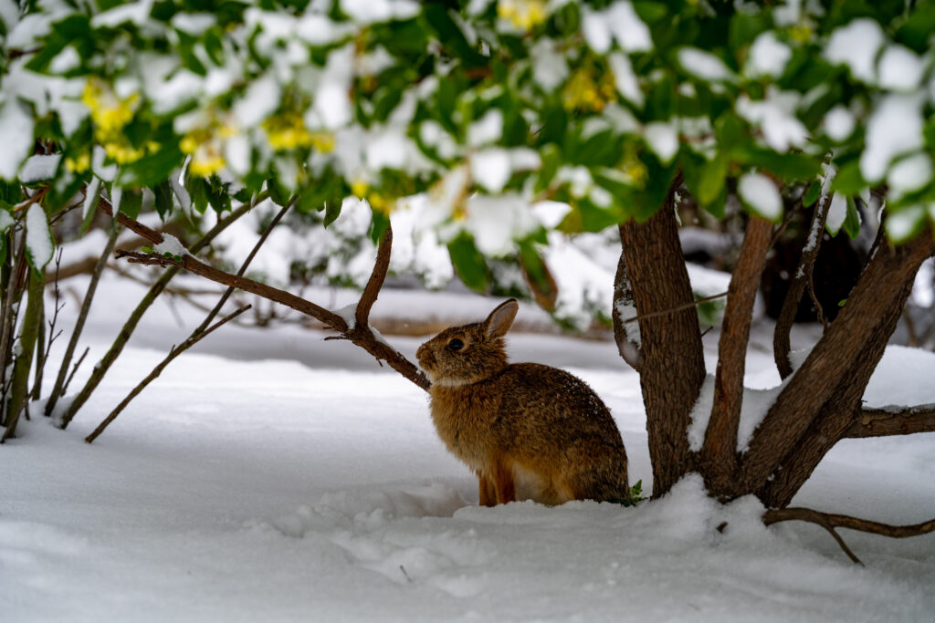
Question: How far does the camera sit from the thick tree trunk at 665,340? Report lengths in centimetres.
Answer: 140 cm

Question: Depth to the surface at 500,472, please. Report lengths in centimetres.
Answer: 156 cm

Question: Give me the depth of the bush branch at 159,371. Report lengths in centimetres.
Answer: 159 cm

Question: Which is nearer in depth, the surface at 215,108 or the surface at 656,287?
Answer: The surface at 215,108

Question: Could you work out the distance between the thin twig at 143,306 and the thick tree trunk at 665,340? Report lengths in centimetres.
Answer: 70 cm

